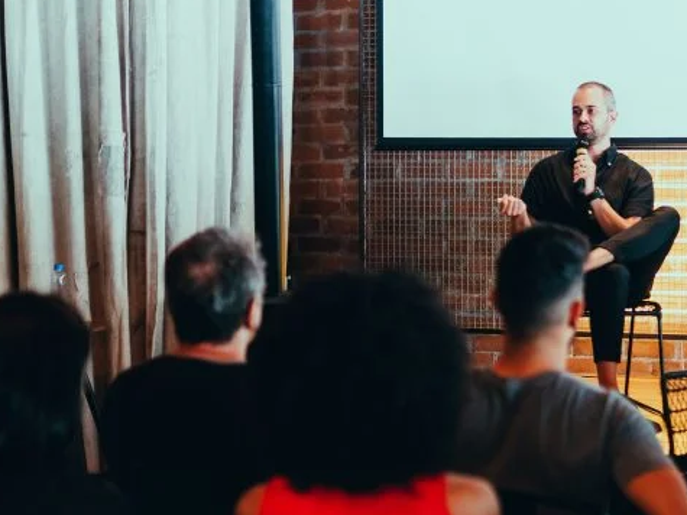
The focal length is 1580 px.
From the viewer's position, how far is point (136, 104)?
462 cm

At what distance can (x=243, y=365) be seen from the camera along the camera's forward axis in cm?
267

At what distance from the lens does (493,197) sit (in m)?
6.84

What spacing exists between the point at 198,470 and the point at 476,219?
4398 millimetres

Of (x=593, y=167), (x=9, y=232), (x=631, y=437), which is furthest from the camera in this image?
(x=593, y=167)

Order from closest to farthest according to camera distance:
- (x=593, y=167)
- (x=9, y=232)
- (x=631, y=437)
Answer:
(x=631, y=437)
(x=9, y=232)
(x=593, y=167)

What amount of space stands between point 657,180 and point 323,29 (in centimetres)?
156

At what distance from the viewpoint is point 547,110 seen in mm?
6726

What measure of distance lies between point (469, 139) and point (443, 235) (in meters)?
0.42

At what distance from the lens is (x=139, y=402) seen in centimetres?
261

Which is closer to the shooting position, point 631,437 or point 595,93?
point 631,437

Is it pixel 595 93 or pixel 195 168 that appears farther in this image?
pixel 595 93

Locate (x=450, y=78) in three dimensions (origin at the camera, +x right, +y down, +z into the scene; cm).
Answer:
(46, -76, 685)

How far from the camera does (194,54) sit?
487 cm

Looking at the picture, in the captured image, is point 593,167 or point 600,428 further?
point 593,167

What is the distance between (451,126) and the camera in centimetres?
685

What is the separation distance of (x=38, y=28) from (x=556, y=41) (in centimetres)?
294

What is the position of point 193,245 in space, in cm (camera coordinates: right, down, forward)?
(-27, -2, 286)

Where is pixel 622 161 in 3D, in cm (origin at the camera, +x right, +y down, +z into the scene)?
(105, -36, 603)

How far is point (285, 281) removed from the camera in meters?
5.65

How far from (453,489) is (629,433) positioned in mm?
589

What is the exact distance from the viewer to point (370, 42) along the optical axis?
6.89m

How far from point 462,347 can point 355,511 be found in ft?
0.86
